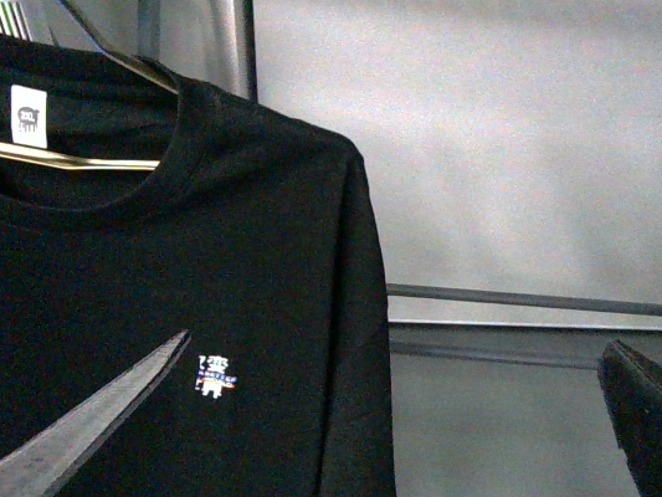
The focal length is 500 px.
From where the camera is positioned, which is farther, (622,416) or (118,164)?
(118,164)

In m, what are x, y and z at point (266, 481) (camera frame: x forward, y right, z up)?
(0.387, -0.051, -0.184)

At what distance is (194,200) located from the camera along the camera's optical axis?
0.995 ft

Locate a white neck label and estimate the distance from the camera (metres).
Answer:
[26,114], 0.283 metres

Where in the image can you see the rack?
(548,305)

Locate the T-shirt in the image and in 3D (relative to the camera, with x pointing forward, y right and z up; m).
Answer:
(240, 267), at (0.329, -0.059, -0.013)

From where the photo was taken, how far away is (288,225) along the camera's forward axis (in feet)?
1.07

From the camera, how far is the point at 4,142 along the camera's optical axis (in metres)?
0.29

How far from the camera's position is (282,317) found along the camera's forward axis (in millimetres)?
349

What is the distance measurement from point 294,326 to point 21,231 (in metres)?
0.18

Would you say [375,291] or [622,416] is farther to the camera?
[375,291]

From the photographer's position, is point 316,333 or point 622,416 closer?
point 622,416

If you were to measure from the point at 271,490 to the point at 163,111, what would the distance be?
292 mm

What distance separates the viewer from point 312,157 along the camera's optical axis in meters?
0.31

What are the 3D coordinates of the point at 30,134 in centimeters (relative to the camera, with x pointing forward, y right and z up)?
(28.6, -16.9, 6.4)

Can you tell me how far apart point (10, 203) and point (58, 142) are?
0.149 ft

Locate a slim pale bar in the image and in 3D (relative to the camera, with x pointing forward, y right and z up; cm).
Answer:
(63, 159), at (29.0, -15.3, 5.1)

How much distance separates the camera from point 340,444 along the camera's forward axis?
37.7cm

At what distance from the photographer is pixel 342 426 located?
37.4 centimetres

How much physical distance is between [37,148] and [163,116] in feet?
0.24

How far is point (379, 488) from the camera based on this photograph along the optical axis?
38.7cm
